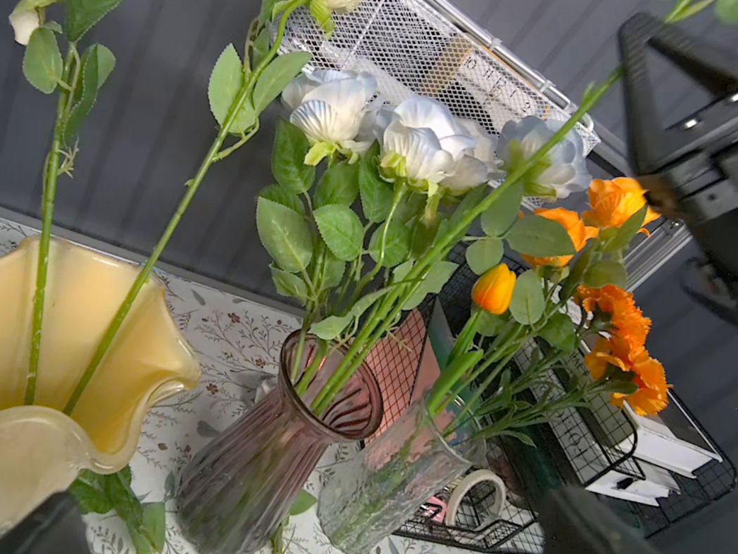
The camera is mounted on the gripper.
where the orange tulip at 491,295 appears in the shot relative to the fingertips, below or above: above
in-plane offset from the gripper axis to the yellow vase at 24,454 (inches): 6 left, 5 down
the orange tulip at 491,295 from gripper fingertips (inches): 15
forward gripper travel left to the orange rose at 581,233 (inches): 14
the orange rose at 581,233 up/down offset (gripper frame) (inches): 4 down
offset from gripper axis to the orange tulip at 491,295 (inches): 7 right, 6 down
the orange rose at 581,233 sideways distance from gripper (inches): 10 right
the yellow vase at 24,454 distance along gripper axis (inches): 4
